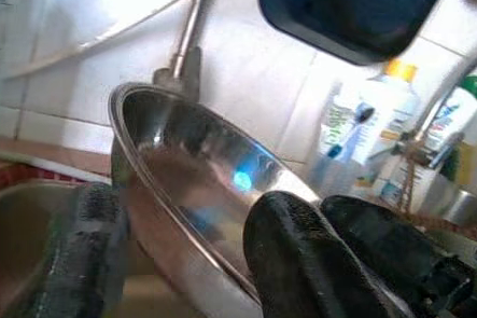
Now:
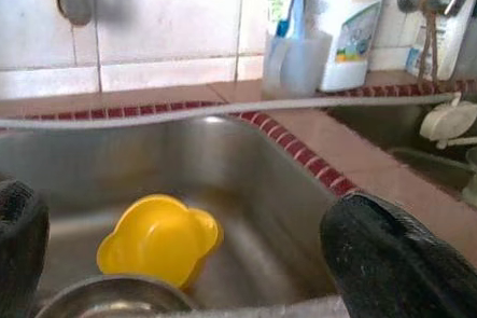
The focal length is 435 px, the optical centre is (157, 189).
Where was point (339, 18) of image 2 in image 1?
[368, 153]
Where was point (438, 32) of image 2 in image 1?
[415, 177]
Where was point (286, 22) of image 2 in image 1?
[341, 148]
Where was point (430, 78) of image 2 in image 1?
[404, 210]
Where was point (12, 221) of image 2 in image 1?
on the gripper
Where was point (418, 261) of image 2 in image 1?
on the gripper
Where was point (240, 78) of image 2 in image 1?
hidden
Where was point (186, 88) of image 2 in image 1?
hidden
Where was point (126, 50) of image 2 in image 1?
hidden
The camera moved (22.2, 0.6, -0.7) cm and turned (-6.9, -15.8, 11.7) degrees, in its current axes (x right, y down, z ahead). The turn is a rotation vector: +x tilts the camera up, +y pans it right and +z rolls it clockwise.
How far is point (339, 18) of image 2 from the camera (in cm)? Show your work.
Match in image 1: (368, 153)
Lens distortion: small
Corrected for the turn = (368, 153) rotated by (6.9, 15.8, -11.7) degrees = (531, 20)
Parallax in x = 531 - 339 = 192 px
Pixels from centre = 531 - 157 = 374 px
Depth = (focal length * move right - pixels from centre * move ahead) / parallax = (435 * 22.2 - 374 * (-0.7)) / 192 = (9657 - (-261.8)) / 192 = 9918.8 / 192 = 51.7 cm
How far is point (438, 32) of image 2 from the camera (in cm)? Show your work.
Match in image 1: (415, 177)
Lens distortion: small
Corrected for the turn = (415, 177) rotated by (6.9, 15.8, -11.7) degrees = (606, 33)
Parallax in x = 606 - 438 = 168 px
Pixels from centre = 606 - 157 = 449 px
Depth = (focal length * move right - pixels from centre * move ahead) / parallax = (435 * 22.2 - 449 * (-0.7)) / 168 = (9657 - (-314.3)) / 168 = 9971.3 / 168 = 59.4 cm
